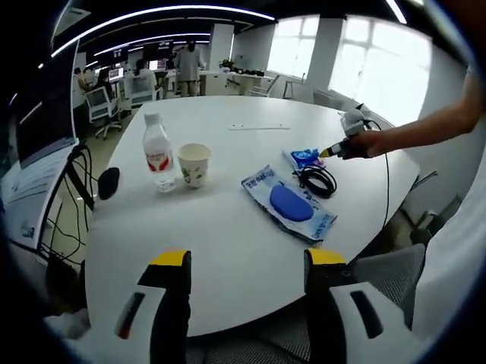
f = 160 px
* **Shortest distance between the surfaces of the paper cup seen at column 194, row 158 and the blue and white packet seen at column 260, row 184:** 7.8 centimetres
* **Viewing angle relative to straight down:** 47 degrees
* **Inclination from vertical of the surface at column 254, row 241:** 90 degrees
